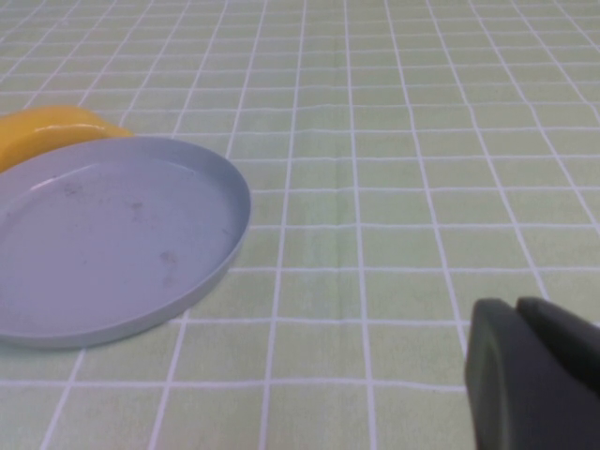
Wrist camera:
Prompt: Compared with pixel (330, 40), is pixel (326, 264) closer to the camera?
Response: Yes

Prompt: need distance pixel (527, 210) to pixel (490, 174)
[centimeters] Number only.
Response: 4.4

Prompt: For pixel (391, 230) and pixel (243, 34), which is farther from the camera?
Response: pixel (243, 34)

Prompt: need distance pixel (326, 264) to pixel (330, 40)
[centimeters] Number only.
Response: 36.8

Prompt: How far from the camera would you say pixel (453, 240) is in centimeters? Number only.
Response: 35.6

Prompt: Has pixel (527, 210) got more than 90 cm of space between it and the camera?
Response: No

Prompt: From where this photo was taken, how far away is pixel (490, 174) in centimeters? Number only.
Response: 41.1

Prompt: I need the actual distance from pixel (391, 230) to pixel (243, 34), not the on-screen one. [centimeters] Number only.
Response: 38.8

